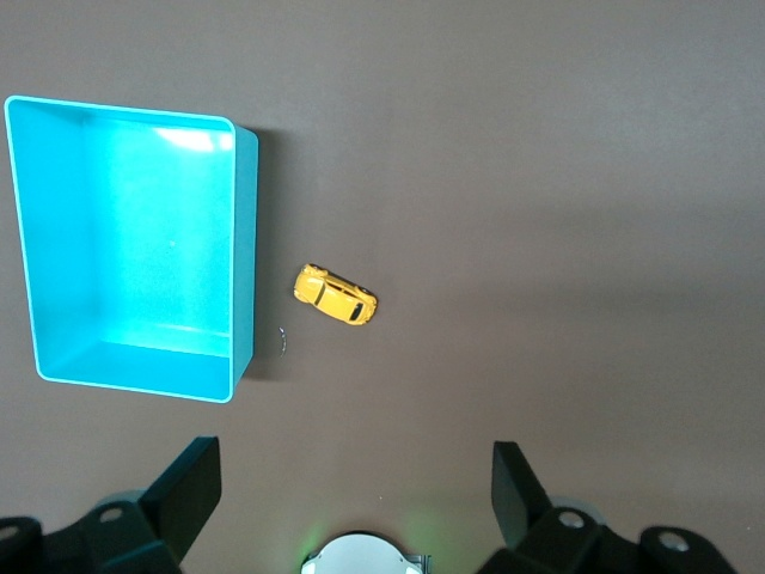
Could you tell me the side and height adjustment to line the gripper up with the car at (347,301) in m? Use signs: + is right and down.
(-0.039, -0.014)
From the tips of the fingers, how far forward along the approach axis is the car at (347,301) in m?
0.413
